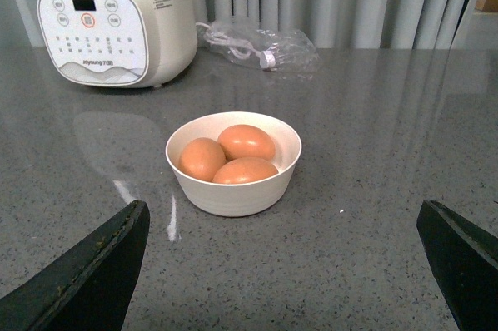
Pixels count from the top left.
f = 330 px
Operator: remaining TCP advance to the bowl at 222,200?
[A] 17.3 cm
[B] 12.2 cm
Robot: B
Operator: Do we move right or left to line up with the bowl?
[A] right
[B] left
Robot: B
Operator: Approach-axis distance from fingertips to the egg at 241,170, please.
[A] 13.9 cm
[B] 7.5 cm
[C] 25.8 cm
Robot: A
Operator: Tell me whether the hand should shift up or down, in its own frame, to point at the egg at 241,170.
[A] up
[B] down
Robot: B
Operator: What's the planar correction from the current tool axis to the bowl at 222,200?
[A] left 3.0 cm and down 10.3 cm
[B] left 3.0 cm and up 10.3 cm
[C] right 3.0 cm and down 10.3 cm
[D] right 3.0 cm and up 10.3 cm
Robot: A
